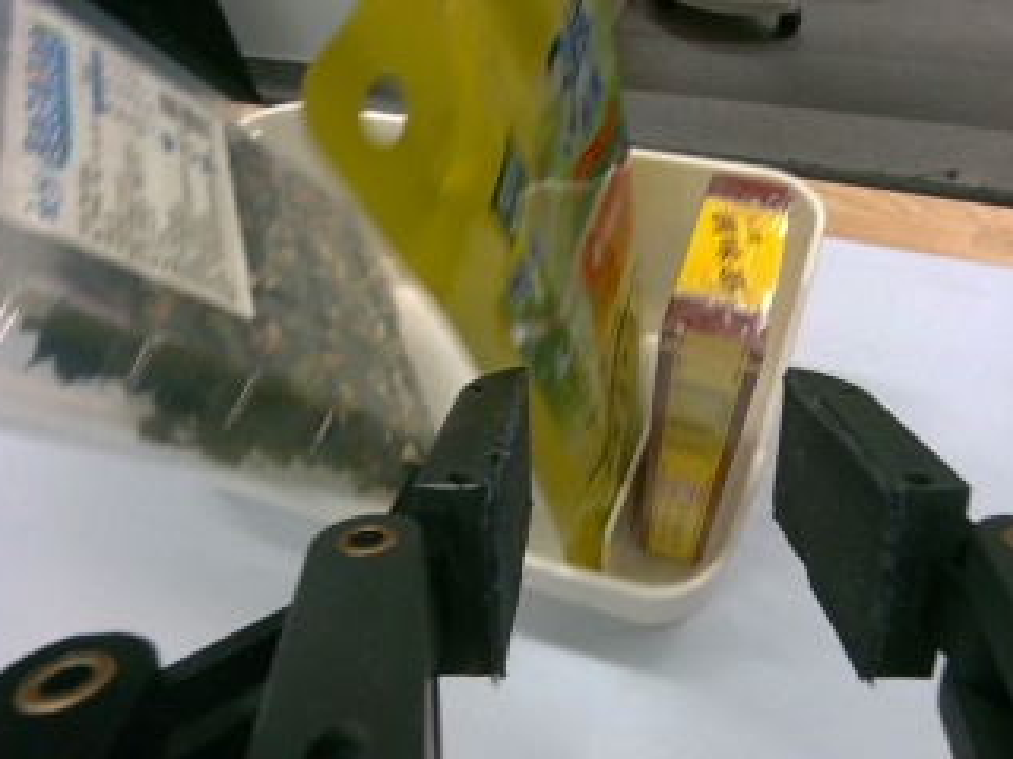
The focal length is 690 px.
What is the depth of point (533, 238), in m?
0.138
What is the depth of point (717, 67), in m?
1.581
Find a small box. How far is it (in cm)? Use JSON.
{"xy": [717, 317], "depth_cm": 15.6}
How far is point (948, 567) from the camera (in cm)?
7.1
